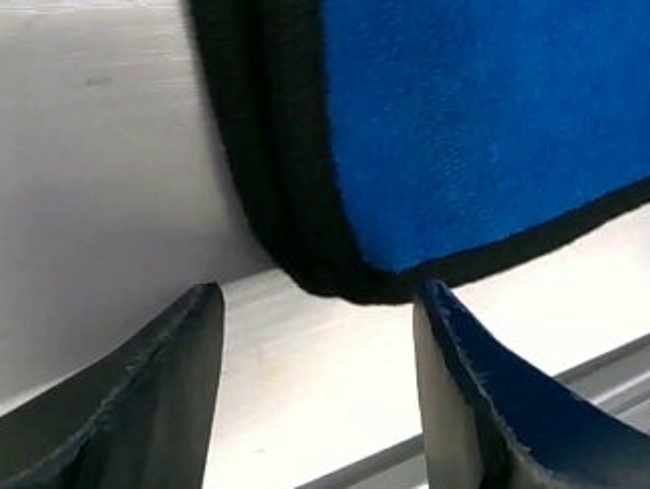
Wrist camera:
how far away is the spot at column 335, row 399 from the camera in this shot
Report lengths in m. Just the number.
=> 0.194
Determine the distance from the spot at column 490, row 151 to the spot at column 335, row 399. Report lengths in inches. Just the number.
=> 2.9
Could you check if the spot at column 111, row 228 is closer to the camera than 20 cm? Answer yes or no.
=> yes
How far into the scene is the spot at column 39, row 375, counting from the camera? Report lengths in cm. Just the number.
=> 14.4
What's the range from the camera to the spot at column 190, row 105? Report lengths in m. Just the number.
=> 0.126
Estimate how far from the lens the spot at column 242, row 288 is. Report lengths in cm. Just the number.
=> 15.6
